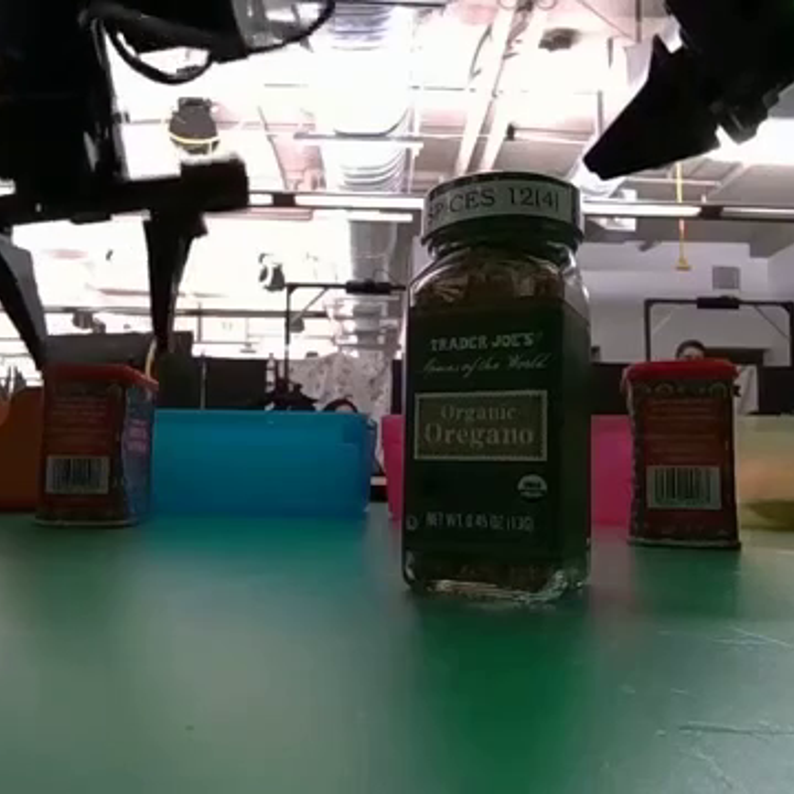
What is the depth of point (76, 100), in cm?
30.3
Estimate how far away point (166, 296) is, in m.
0.382
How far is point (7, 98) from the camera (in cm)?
34.5
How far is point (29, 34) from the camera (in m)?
0.347
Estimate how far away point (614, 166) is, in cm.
46.4
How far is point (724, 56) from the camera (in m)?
0.333
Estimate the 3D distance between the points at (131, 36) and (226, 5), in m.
0.051
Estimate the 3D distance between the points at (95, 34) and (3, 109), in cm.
9.8
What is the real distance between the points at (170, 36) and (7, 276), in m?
0.147
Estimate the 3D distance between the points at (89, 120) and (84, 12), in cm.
9.8
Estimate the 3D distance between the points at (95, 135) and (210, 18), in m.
0.095
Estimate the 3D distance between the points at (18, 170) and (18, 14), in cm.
9.8
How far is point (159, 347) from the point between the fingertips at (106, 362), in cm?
3.1
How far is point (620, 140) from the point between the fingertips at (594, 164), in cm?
3.4
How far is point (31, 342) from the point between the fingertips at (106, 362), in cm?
3.8
